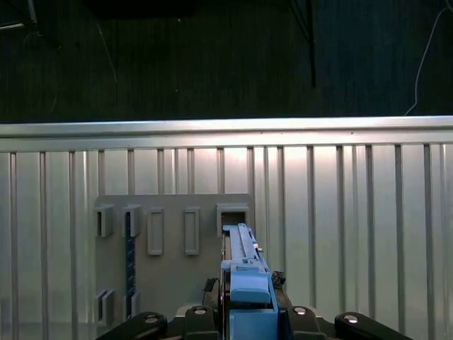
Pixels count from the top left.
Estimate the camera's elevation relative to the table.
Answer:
approx. 0.370 m
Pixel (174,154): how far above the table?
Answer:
approx. 0.000 m
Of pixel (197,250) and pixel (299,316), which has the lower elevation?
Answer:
pixel (197,250)
